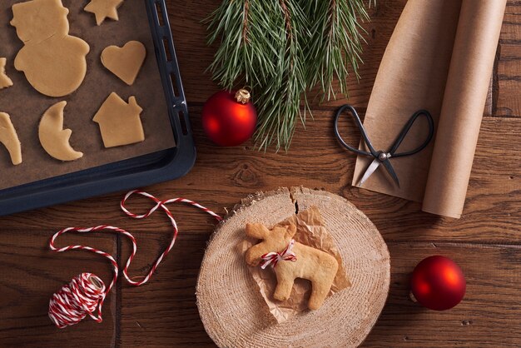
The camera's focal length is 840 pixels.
Checking: how far is the red and white twine @ [92, 285] from my camera right now?
[A] 54 inches [B] 36 inches [C] 24 inches [D] 16 inches
B
Width across the red christmas ball ornament @ [230, 117], please.
[A] 6 inches [B] 1 inch [C] 4 inches [D] 2 inches
D
Find the true width of the scissors.
[A] 8 inches [B] 4 inches
B
